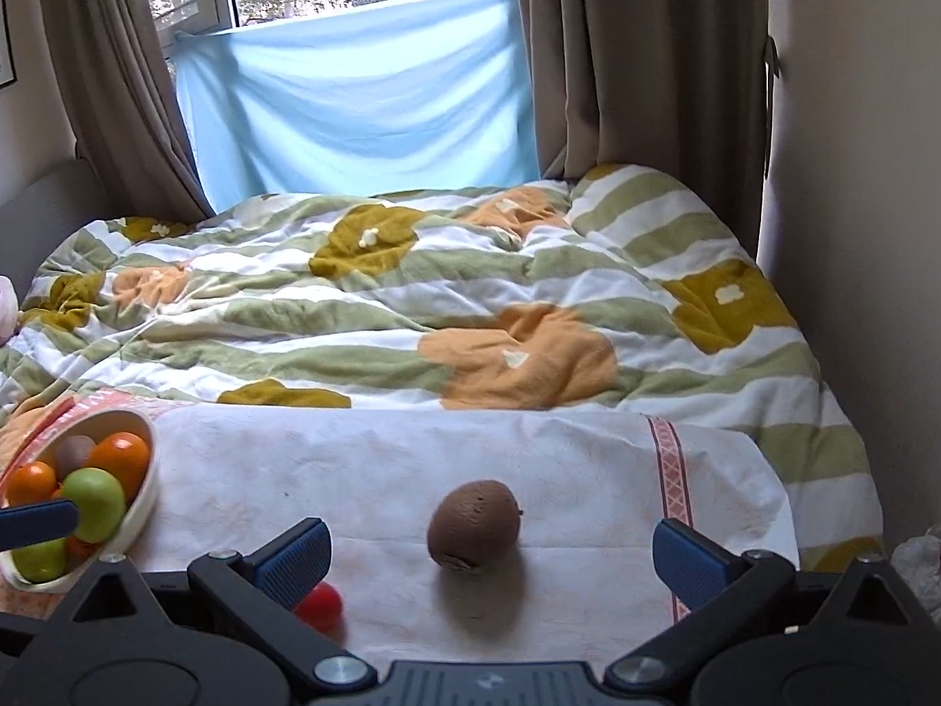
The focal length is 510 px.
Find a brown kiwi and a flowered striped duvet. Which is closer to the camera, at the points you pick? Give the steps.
Brown kiwi: pixel (475, 534), depth ≈ 26.4 cm
Flowered striped duvet: pixel (413, 311), depth ≈ 82.7 cm
Comparison: 26.4 < 82.7
Answer: brown kiwi
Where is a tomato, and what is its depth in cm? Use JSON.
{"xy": [321, 606], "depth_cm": 25.5}
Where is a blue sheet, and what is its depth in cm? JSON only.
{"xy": [359, 100], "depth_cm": 129.4}
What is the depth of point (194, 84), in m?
1.23
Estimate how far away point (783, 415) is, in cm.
52.7
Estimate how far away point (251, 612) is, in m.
0.07
